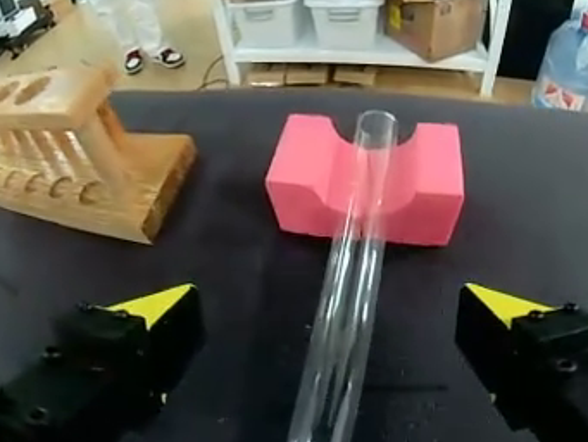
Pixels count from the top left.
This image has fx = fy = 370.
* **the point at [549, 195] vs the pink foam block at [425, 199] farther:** The point at [549, 195]
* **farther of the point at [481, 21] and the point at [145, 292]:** The point at [481, 21]
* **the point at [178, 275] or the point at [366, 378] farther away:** The point at [178, 275]
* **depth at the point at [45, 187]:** 19.3 centimeters
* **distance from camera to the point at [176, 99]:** 25.3 centimeters
